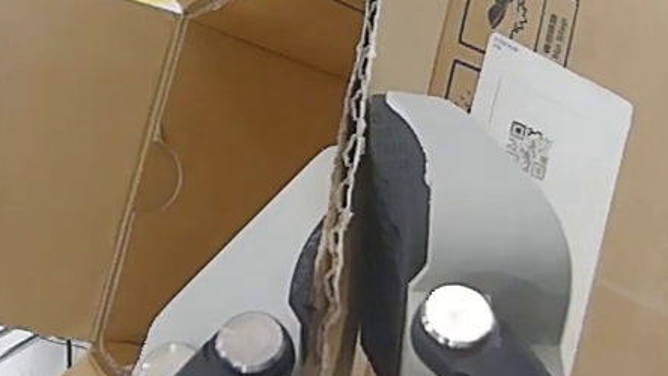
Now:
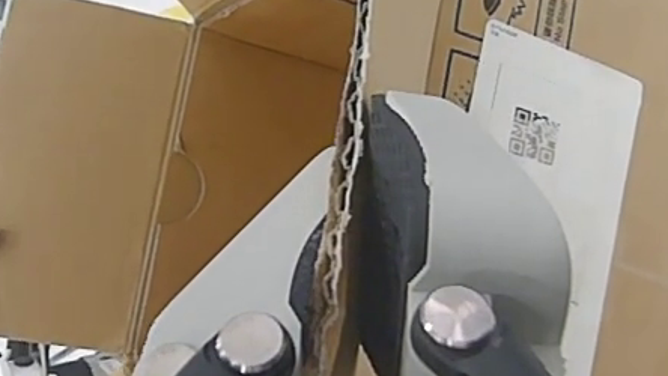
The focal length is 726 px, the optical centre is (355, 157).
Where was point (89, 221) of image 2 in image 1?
[76, 200]
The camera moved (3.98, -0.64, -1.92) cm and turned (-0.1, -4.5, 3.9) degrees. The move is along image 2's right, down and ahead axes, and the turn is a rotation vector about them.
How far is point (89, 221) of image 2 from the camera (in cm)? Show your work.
In image 1: (76, 200)
Lens distortion: small
Without the rotation = (76, 200) rotated by (0.1, 4.5, -3.9) degrees = (143, 214)
Disparity in x = 143 − 89 = 54 px
Pixels from centre = 143 − 355 = -212 px
Depth = (focal length × move right − pixels from centre × move ahead) / disparity = (726 × 3.98 − (-212) × (-1.92)) / 54 = (2889.48 − 407.04) / 54 = 2482.44 / 54 = 46.0 cm
